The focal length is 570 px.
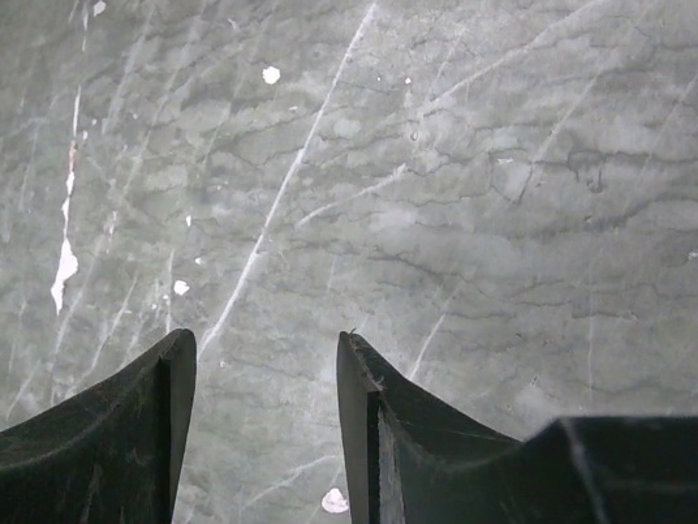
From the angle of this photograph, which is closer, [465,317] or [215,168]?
[465,317]

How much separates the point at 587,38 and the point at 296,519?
0.186 metres

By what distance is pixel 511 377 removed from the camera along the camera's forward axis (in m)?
0.175

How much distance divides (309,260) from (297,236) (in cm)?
1.0

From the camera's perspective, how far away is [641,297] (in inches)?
6.29

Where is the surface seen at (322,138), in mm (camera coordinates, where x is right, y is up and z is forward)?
(-10, 44, 204)

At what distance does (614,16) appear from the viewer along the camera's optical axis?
16.2 centimetres

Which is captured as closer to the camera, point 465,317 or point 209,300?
point 465,317

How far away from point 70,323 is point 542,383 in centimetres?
22.1

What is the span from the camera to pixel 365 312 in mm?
197

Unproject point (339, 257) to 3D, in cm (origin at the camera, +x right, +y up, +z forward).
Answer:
(-0.4, 0.2, 20.1)

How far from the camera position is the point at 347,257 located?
20.0 centimetres

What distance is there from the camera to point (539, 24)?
0.561 feet

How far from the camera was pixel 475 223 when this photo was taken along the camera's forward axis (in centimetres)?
17.9

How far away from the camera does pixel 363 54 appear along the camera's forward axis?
0.196m

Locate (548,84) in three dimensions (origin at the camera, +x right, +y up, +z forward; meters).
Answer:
(0.057, 0.051, 0.170)

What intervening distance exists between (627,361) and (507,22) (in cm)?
10.3

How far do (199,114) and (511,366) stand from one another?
0.507 feet

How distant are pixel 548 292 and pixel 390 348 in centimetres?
5.3

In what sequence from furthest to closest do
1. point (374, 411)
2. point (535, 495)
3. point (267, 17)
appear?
point (267, 17)
point (374, 411)
point (535, 495)

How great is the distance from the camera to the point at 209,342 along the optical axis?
22.9 cm

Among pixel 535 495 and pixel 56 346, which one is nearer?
pixel 535 495

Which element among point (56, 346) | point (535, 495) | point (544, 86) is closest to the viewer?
point (535, 495)
